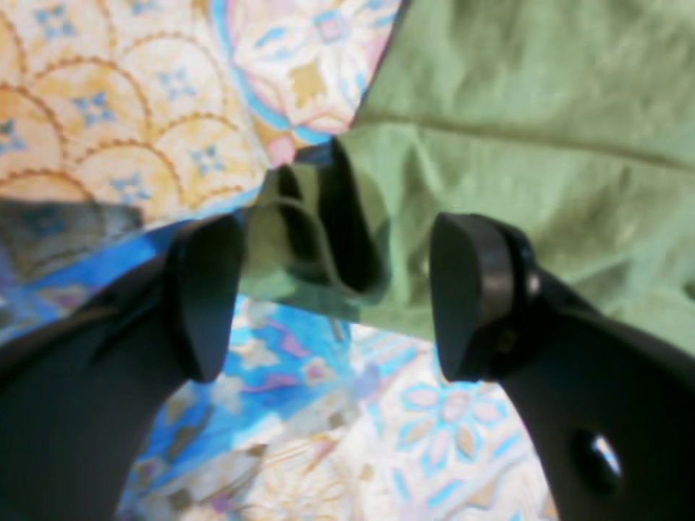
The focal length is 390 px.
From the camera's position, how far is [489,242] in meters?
0.082

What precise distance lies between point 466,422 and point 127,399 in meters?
0.166

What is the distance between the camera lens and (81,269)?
0.447 ft

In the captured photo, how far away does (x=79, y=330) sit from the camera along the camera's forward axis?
6.4cm

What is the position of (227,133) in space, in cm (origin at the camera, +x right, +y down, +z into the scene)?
(-4.5, -4.8, 14.9)

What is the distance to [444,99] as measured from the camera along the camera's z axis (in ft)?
0.565

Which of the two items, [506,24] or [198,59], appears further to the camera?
[506,24]

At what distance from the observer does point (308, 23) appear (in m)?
0.156

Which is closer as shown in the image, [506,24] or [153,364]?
[153,364]

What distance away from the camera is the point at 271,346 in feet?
0.525

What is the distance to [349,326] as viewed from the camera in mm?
170

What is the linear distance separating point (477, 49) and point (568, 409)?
0.160 metres

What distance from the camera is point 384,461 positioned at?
180mm

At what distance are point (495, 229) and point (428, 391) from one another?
0.399 ft

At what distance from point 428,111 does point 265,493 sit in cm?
17.6

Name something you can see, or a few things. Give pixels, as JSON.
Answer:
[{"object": "t-shirt", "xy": [565, 145]}]

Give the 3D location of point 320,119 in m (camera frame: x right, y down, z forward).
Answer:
(-0.011, -0.057, 0.160)

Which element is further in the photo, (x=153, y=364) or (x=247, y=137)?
(x=247, y=137)
